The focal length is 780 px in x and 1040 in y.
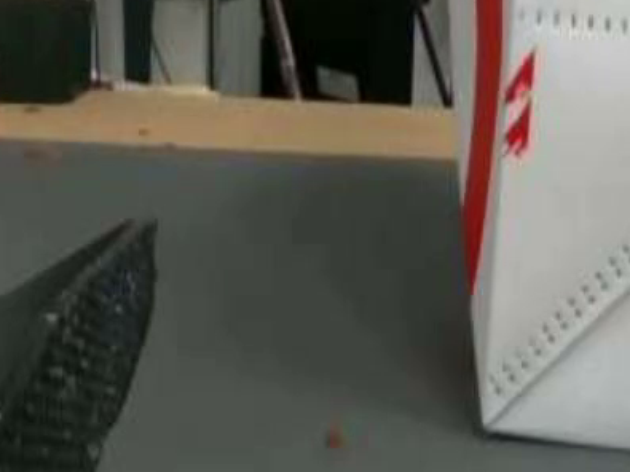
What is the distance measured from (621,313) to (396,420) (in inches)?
3.11

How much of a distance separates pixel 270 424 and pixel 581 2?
5.53 inches

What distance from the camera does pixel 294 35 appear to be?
2.720 meters

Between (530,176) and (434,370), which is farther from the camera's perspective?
(434,370)

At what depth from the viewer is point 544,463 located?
9.08 inches

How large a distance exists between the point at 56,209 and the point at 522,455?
30.8cm

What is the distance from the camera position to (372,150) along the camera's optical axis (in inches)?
24.05

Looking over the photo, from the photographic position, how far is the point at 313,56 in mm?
2714

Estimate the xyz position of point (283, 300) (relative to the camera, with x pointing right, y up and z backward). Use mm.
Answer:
(-14, -21, -347)

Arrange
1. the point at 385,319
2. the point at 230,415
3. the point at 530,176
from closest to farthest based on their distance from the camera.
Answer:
the point at 530,176 < the point at 230,415 < the point at 385,319

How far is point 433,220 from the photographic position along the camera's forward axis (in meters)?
0.450

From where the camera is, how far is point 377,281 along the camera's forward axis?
0.369 metres

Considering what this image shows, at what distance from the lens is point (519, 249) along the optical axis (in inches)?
8.83

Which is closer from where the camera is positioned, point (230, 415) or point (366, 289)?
point (230, 415)

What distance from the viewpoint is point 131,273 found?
11.5cm

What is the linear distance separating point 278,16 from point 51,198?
7.167ft

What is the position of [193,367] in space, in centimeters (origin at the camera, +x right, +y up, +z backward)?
(-4.5, -3.6, -29.5)

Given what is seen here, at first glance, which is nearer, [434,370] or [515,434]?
[515,434]

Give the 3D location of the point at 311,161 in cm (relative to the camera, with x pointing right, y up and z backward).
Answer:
(-0.2, 4.2, -57.2)

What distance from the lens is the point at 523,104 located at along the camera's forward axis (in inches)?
8.49

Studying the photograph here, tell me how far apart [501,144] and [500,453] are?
0.073 metres

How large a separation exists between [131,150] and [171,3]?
131.7cm

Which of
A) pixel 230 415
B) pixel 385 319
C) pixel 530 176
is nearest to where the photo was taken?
pixel 530 176
